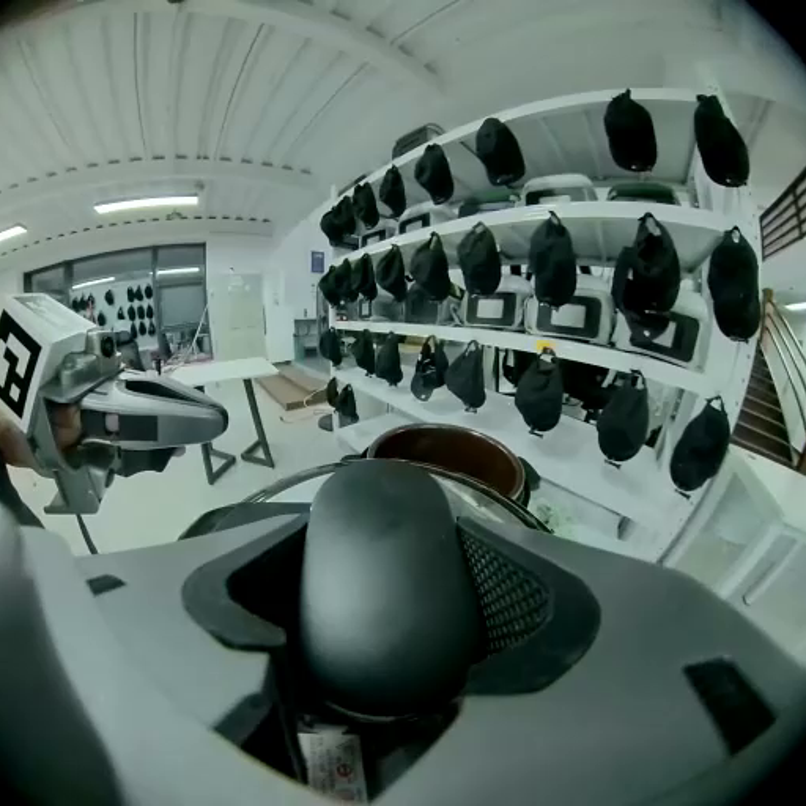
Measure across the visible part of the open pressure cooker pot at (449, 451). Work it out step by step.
Actual span: about 22.3 cm
Opposite edges: (386, 433), (526, 476)
Span in the image = sqrt((526 - 386)^2 + (476 - 433)^2) = 146 px
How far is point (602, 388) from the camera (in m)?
1.142
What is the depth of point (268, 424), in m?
2.365
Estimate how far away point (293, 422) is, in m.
2.421
